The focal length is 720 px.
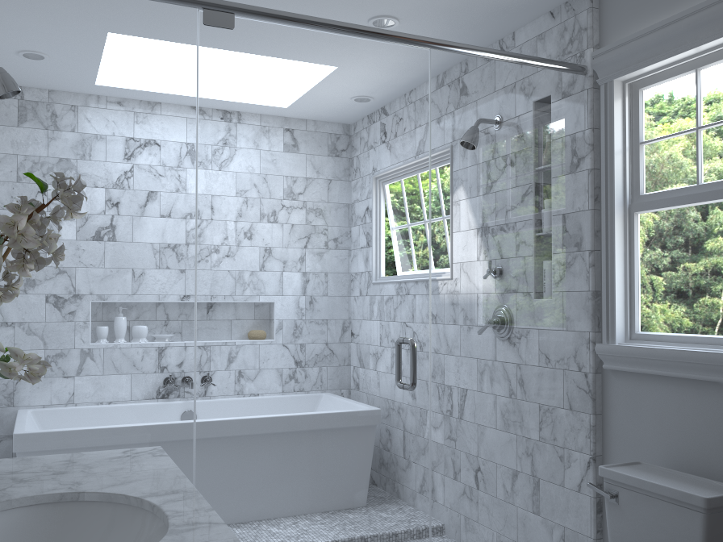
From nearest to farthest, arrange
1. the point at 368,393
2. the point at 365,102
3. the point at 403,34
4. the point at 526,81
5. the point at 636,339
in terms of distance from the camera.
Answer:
1. the point at 403,34
2. the point at 636,339
3. the point at 368,393
4. the point at 526,81
5. the point at 365,102

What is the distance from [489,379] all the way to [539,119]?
8.53 ft

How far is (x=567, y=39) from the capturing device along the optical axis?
298 centimetres

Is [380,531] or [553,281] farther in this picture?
[553,281]

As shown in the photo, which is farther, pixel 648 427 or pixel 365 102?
pixel 365 102

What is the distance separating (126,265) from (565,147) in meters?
4.03

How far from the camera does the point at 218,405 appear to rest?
19.3 feet

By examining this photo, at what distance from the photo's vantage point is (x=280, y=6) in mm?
3071

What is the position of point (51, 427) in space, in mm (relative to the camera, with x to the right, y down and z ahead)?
(-2433, 1231, 5628)

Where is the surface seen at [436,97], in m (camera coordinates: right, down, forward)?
(0.74, -1.70, 7.06)

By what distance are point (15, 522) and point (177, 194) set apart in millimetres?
5464

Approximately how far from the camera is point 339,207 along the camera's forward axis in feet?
23.6

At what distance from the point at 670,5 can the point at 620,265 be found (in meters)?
0.95

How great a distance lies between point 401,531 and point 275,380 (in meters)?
1.76

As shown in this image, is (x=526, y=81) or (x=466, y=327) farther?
(x=526, y=81)

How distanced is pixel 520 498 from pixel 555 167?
2888mm

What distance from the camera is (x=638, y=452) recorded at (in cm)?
262

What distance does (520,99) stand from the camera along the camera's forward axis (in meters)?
6.72

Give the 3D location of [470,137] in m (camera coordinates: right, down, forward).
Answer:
(0.97, -1.19, 6.40)

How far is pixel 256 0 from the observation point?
118 inches

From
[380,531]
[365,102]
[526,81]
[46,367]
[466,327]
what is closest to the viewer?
[46,367]

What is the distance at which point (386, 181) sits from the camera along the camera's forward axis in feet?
23.3

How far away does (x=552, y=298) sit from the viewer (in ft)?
18.8
